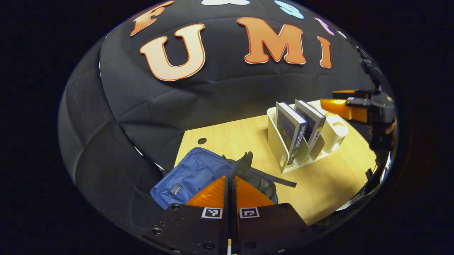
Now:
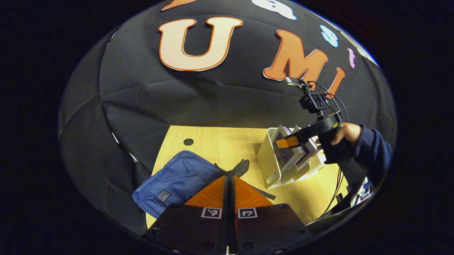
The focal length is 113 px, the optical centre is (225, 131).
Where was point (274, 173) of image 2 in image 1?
[284, 154]
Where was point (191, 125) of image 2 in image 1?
[202, 126]
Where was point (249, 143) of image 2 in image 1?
[259, 130]
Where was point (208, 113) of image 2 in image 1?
[212, 111]
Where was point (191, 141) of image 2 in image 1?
[204, 139]
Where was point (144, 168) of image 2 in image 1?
hidden
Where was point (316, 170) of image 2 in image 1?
[336, 144]
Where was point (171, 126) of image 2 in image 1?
[185, 131]
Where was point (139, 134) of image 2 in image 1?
[158, 143]
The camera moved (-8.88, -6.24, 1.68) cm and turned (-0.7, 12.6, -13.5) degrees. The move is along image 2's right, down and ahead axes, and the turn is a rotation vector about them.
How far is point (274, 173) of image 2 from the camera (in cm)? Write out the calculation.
Match in image 1: (284, 154)
Lens distortion: too large to triangulate
Depth by eye ≈ 38.7 cm
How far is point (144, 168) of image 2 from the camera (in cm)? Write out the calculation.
Match in image 1: hidden, so can't triangulate
Depth by eye ≈ 73.6 cm
